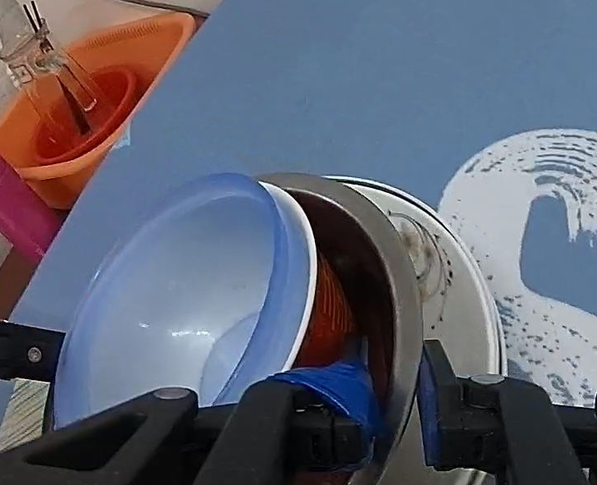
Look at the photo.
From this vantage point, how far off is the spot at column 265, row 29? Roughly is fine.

~18 inches

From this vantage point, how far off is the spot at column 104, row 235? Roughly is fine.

~15 inches

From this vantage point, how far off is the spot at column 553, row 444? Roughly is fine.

~3 inches

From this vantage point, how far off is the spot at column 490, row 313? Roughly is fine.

~6 inches

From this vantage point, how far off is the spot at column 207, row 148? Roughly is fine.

~15 inches

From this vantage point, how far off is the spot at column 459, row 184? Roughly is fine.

~11 inches

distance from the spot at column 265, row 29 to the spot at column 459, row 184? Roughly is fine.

~10 inches

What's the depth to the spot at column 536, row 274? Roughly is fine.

~9 inches

